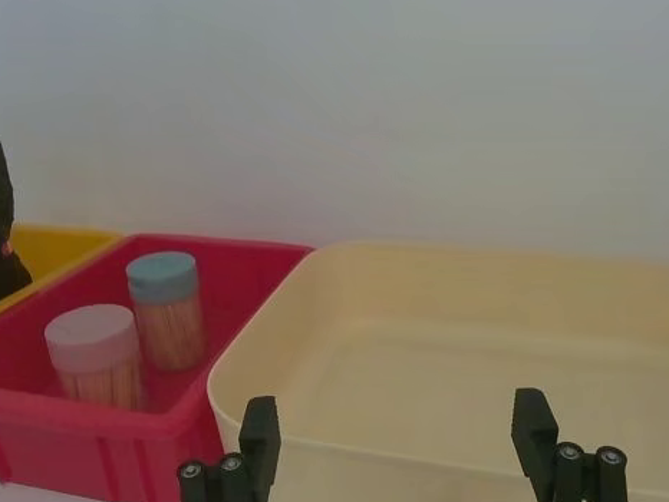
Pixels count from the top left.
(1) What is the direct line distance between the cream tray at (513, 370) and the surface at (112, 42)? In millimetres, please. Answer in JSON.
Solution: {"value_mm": 462}
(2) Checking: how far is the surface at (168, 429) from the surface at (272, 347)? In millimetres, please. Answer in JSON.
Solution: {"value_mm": 103}
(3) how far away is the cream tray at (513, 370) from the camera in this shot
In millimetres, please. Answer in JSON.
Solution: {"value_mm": 428}
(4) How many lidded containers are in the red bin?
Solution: There are two lidded containers in the red bin.
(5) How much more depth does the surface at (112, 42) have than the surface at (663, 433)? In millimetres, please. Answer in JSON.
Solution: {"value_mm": 184}
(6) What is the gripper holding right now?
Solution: The gripper isn't holding anything; its fingers are open with nothing between them.
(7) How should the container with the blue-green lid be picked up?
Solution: Grip it gently around its clear body and keep it upright, so the thin sticks inside don't spill if the lid is loose.
